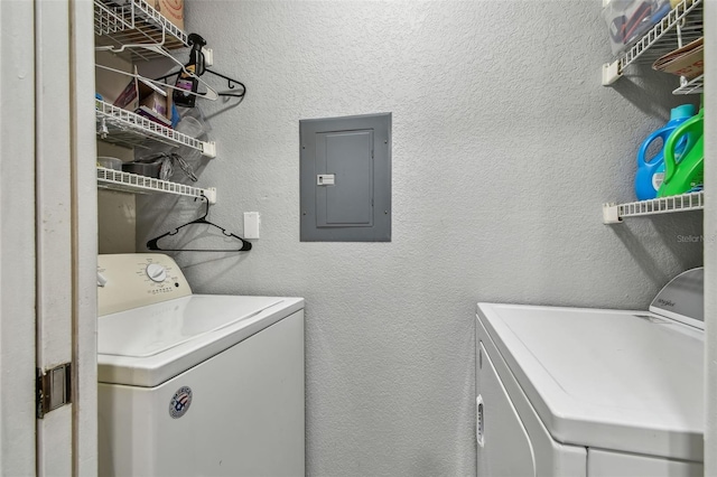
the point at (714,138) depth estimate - 0.49 m.
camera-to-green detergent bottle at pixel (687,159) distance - 0.96 m.
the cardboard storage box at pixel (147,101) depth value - 1.29 m.
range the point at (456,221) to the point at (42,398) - 1.15 m.
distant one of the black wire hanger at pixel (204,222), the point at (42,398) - The black wire hanger at pixel (204,222).
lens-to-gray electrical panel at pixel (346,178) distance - 1.40 m.
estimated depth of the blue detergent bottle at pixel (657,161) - 1.11 m.
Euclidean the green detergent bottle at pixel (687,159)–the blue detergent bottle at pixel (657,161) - 0.15 m.
